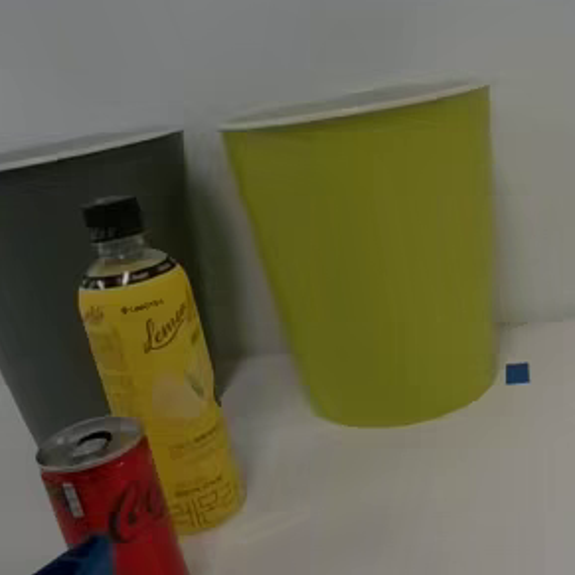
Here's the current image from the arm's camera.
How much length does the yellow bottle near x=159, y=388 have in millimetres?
209 millimetres or so.
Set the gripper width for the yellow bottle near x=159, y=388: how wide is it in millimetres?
Around 63 millimetres across.
